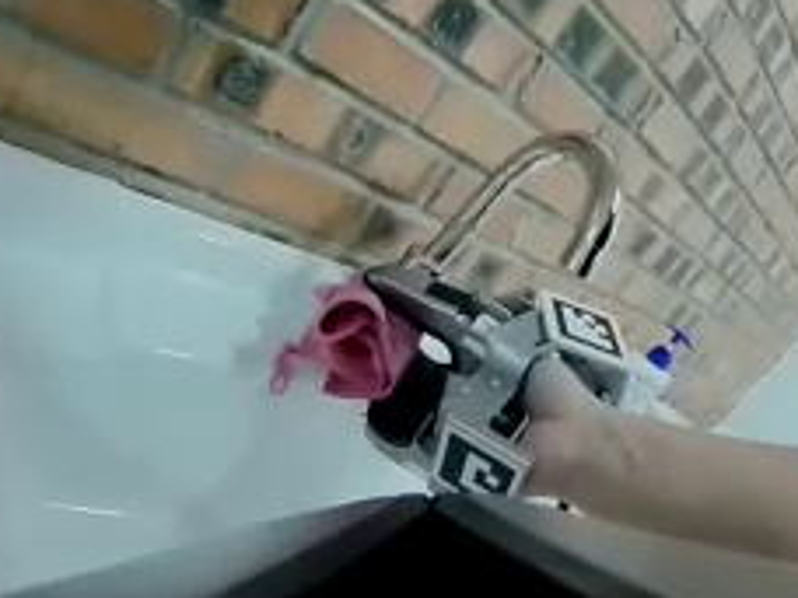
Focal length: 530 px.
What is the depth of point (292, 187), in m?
0.429
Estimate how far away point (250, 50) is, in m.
0.355
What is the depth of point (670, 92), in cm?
54.2
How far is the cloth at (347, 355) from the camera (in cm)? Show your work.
Real size ≈ 7.2 cm
Edges: (307, 329), (395, 387)
Size in the image = √((395 - 307)² + (387 - 329)²) = 105 px
Depth = focal length × real size / size in the image = 530 × 7.2 / 105 = 36.3 cm
